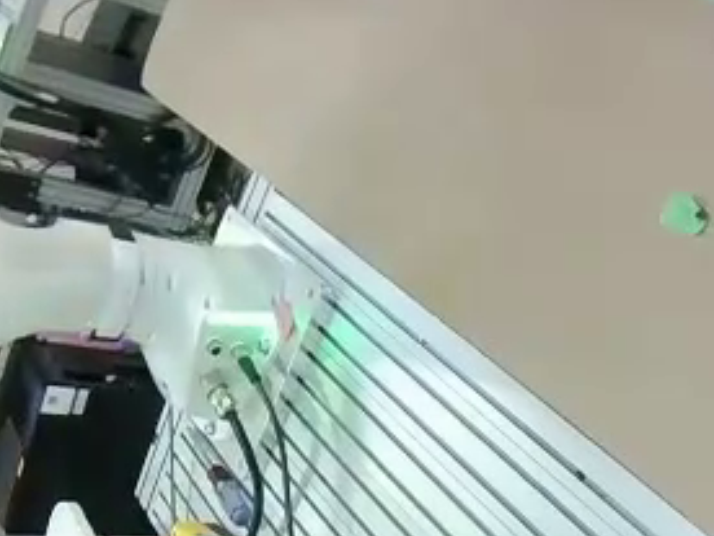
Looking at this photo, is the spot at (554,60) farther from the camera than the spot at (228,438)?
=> no
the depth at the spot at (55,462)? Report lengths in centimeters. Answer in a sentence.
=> The camera is separated from the spot at (55,462) by 229.6 centimetres.
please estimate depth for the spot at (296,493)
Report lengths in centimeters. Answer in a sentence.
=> The spot at (296,493) lies at roughly 93.1 centimetres from the camera.
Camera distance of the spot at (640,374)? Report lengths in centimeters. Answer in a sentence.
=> Seen from the camera, the spot at (640,374) lies at a depth of 48.5 centimetres.
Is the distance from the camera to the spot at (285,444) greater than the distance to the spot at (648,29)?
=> yes
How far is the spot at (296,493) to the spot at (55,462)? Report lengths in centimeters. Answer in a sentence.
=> Measured point to point, the spot at (296,493) and the spot at (55,462) are 156.5 centimetres apart.
